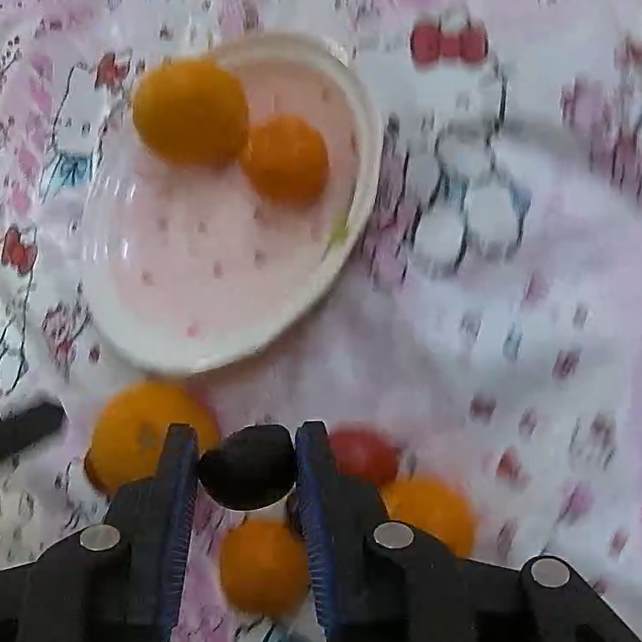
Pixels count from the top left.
Query: The mandarin remains still. In the picture, must the small dark fruit seen at <249, 467> travel down or up to get to it?
Result: Up.
Query: If the gripper picked up the mandarin, would it bring it closer to the camera or farther from the camera to place it at the small dark fruit seen at <249, 467>?
Result: Closer.
Query: The small dark fruit seen at <249, 467>: which way does the plate seen at <355, 101> have to move to get there, right or left?
Result: Left.
Query: which direction does the small dark fruit seen at <249, 467> need to be dragged to reach the cloth seen at <604, 270>, right or left?
Result: Right.
